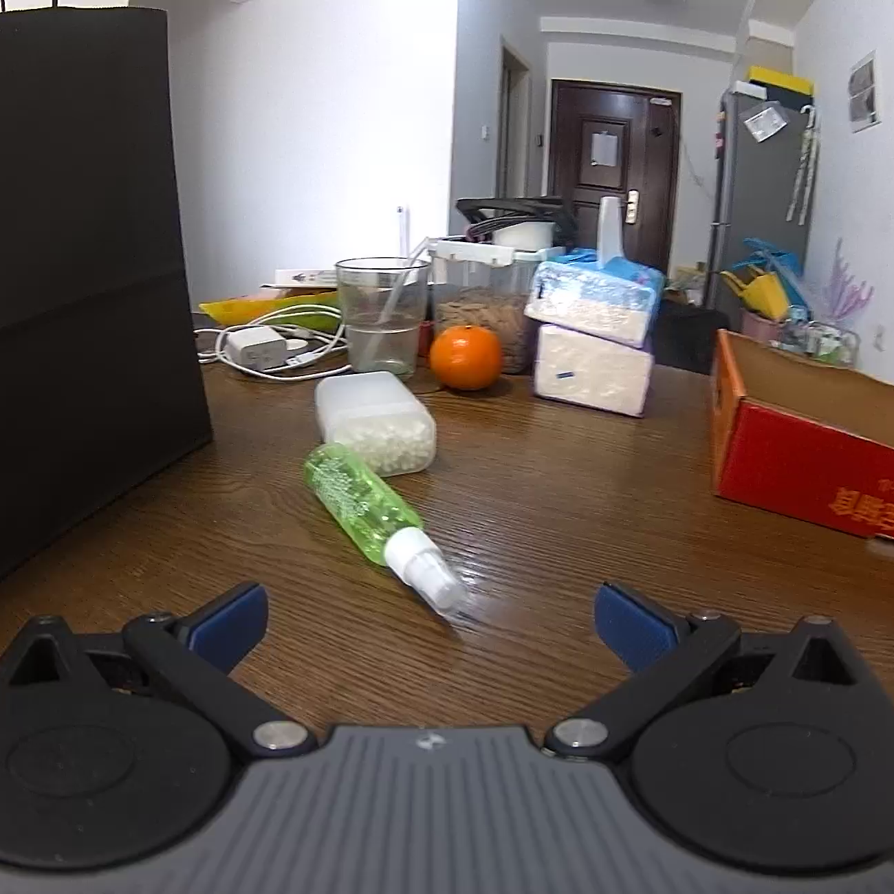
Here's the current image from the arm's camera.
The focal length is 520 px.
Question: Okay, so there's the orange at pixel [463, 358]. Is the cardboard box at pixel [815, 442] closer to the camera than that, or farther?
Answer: closer

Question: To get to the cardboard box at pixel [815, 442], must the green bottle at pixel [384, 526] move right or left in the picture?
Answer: right

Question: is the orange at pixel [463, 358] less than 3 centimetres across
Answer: no

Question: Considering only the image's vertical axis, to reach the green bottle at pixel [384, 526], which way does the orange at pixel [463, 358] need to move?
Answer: down

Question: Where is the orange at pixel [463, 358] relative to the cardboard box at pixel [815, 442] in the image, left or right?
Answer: left

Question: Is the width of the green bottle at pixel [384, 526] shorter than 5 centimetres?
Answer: yes

